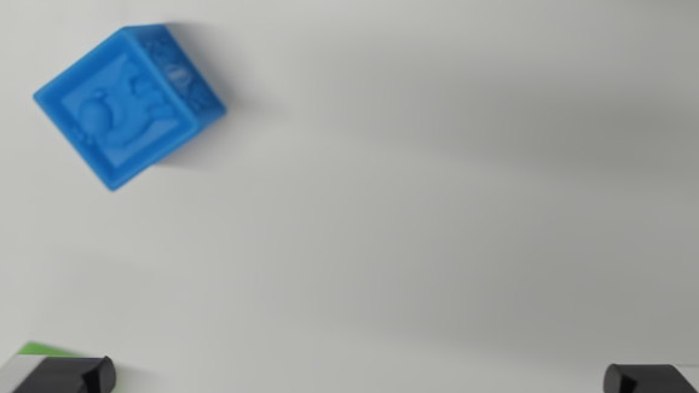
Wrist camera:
For the blue cube at column 133, row 99, is its width over 0.2 m?

no

Checking: how far is the blue cube at column 133, row 99 from my camera right now?

It's 0.274 m away.

